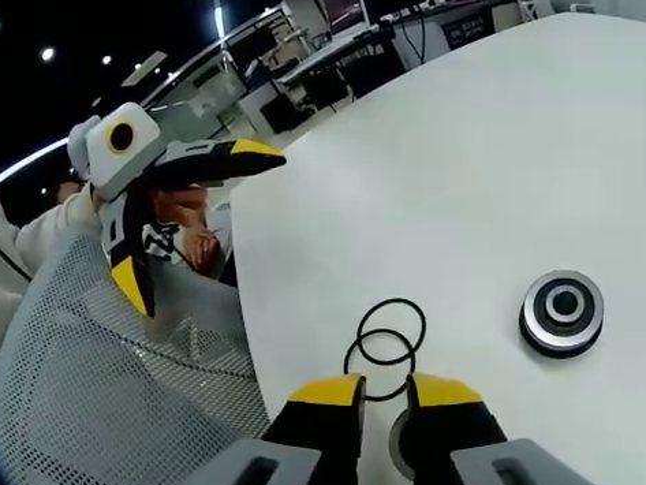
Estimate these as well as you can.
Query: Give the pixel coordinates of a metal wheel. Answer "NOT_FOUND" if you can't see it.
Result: (562,312)
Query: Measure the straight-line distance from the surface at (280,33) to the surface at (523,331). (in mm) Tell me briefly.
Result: Estimated: 5953 mm.
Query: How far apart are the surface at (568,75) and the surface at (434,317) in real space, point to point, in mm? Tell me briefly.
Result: About 379 mm, straight-line.
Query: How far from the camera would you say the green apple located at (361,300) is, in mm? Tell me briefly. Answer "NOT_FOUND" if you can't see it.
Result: NOT_FOUND
